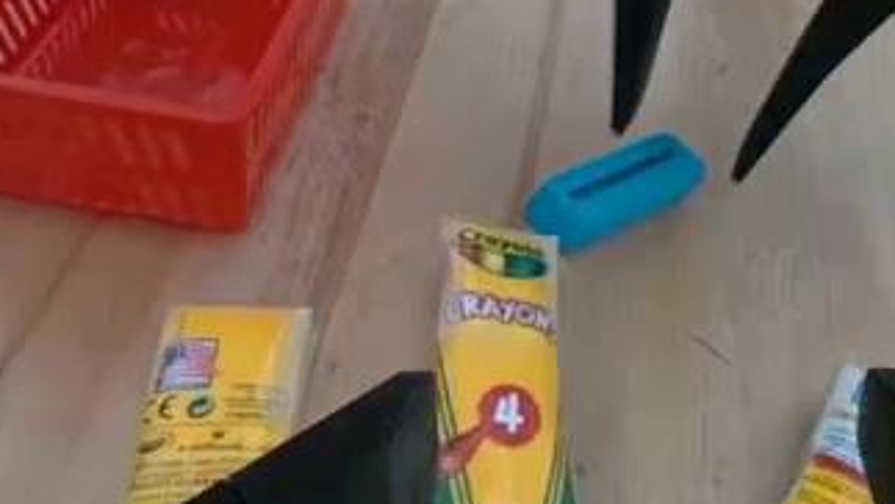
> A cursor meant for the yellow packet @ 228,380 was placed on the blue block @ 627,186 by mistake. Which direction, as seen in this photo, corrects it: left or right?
Left.
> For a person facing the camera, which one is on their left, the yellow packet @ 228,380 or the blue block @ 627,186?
The blue block.
